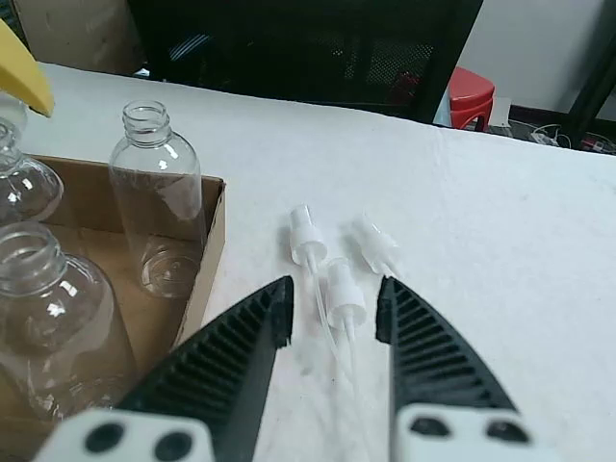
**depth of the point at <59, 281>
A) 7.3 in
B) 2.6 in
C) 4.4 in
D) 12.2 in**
A

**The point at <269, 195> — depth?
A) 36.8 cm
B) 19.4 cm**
A

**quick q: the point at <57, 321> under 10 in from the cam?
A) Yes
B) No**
A

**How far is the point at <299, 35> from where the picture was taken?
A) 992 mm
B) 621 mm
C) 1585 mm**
B

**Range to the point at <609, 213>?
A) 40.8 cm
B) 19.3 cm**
A

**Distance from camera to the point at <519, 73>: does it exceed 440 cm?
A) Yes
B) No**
B

